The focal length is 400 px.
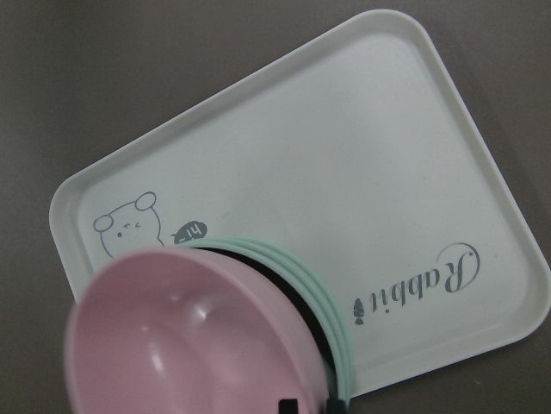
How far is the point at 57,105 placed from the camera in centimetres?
33.0

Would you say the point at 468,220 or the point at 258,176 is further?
the point at 258,176

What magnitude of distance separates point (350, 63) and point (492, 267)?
6.27 inches

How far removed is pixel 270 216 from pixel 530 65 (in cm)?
18.9

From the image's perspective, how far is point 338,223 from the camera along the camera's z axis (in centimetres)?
26.8

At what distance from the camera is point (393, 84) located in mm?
261

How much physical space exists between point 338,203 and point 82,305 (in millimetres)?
166

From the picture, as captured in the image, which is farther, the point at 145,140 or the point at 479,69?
the point at 145,140

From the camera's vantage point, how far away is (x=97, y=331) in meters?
0.221

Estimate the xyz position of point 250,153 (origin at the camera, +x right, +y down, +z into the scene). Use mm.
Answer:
(-18, -38, 285)

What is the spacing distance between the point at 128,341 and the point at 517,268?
0.772 ft

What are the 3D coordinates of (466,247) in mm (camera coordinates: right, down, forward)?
(118, 26, 247)

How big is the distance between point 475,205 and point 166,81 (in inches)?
9.28

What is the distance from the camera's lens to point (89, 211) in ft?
1.047

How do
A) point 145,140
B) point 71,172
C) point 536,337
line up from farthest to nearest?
1. point 71,172
2. point 145,140
3. point 536,337

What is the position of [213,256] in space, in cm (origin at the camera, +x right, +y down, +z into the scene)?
(-3.3, 2.7, 21.2)

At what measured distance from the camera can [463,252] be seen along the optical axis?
248 mm

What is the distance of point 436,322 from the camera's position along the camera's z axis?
250mm

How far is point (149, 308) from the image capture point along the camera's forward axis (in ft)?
0.774

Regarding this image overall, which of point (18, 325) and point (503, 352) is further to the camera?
point (18, 325)

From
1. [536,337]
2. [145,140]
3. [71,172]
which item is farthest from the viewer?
[71,172]

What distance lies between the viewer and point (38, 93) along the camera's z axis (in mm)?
336

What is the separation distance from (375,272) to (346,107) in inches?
4.41
